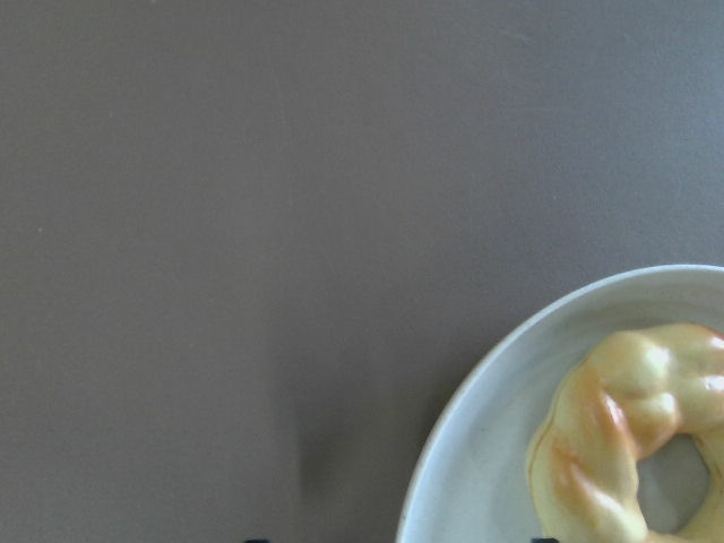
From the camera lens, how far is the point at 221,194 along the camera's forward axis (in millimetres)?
177

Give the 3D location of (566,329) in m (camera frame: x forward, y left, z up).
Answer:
(0.177, -0.068, -0.019)

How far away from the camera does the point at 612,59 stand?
0.672 ft

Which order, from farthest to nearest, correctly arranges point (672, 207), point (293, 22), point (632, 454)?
1. point (672, 207)
2. point (293, 22)
3. point (632, 454)

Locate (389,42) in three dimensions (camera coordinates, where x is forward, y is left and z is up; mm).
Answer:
(190, -10, 84)

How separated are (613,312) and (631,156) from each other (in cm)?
6.6

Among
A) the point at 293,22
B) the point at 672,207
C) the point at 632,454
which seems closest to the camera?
the point at 632,454

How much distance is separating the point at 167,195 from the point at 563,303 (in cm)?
13.4

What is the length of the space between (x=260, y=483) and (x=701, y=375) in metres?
0.148

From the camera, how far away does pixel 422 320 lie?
186 millimetres

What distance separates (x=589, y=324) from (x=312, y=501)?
111 millimetres

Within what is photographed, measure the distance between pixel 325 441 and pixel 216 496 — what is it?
0.039m

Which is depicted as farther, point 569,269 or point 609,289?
point 569,269

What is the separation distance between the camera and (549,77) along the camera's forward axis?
200 mm

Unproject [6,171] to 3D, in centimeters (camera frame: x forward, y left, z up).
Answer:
(16.6, 11.3, 3.3)

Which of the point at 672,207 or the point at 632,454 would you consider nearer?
the point at 632,454

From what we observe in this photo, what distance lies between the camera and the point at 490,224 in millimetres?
192

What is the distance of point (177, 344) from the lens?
0.562 ft

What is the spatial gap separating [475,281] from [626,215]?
0.217 ft

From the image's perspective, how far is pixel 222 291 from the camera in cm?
17.5

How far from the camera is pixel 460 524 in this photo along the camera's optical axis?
0.574 feet

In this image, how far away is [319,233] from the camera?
181mm
